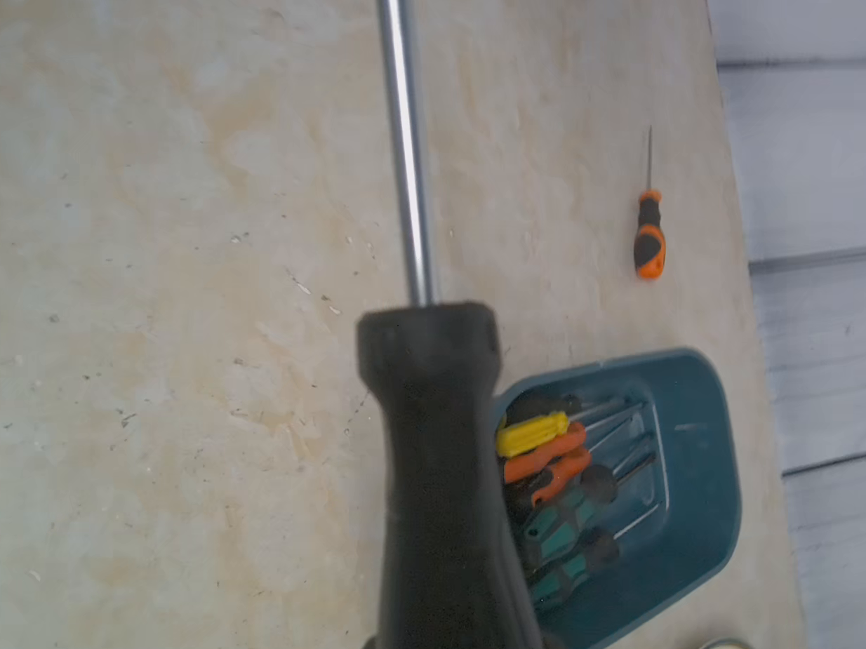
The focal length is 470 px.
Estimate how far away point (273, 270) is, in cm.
27.0
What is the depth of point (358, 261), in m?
0.30
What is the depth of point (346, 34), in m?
0.30
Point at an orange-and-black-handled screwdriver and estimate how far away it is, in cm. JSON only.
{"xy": [648, 251], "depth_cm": 41.9}
